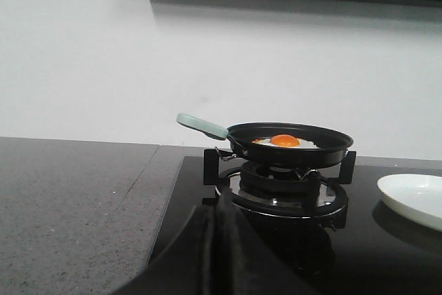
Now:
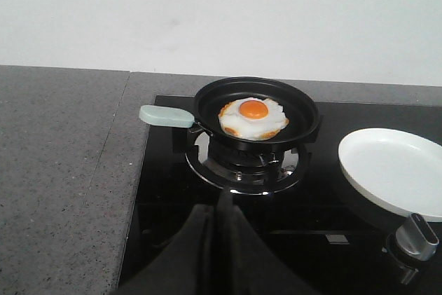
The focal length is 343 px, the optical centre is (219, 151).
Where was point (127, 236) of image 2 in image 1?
[153, 244]
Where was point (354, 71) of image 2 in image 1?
[376, 146]
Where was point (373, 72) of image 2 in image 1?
[395, 146]
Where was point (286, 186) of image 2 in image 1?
[326, 213]
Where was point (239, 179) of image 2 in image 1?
[274, 204]
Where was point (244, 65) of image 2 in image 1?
hidden
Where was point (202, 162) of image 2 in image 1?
[232, 192]
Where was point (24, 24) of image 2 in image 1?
[71, 101]
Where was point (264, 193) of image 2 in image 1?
[303, 217]
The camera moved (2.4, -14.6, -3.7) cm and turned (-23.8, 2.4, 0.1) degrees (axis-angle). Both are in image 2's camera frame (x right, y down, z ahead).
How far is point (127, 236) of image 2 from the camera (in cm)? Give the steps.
Match in image 1: (153, 244)
Lens distortion: small
With the camera's turn undone = (153, 244) rotated by (23.8, -2.4, -0.1) degrees = (140, 99)
Disparity in y = 99 - 236 = -137 px
Pixels from centre = 99 - 151 = -52 px
Depth = (focal length × move down - pixels from centre × move ahead) / disparity = (343 × (-14.6) - (-52) × (-3.7)) / (-137) = (-5007.8 - 192.4) / (-137) = -5200.2 / (-137) = 38.0 cm
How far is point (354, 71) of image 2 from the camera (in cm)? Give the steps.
Match in image 1: (376, 146)
Lens distortion: small
With the camera's turn undone = (376, 146) rotated by (23.8, -2.4, -0.1) degrees = (373, -5)
Disparity in y = -5 - 71 = -76 px
Pixels from centre = -5 - 151 = -156 px
Depth = (focal length × move down - pixels from centre × move ahead) / disparity = (343 × (-14.6) - (-156) × (-3.7)) / (-76) = (-5007.8 - 577.2) / (-76) = -5585 / (-76) = 73.5 cm
